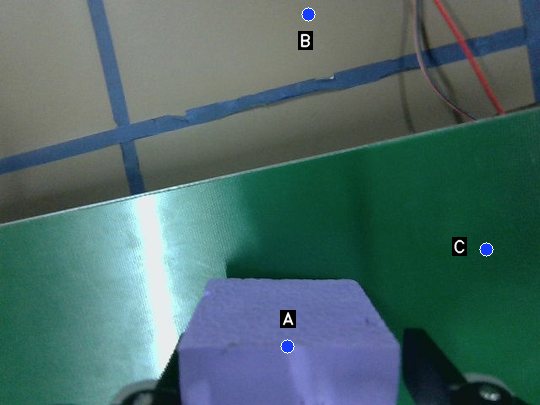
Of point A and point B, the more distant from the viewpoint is point B.
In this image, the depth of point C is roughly fifteen centimetres.
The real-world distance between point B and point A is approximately eighteen centimetres.
